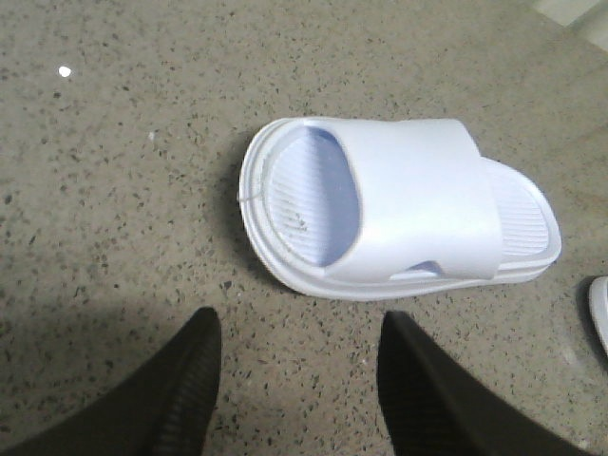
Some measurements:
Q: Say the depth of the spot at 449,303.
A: 27.7 cm.
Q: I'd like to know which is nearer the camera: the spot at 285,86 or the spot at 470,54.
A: The spot at 285,86.
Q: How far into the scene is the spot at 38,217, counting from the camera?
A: 17.6 cm.
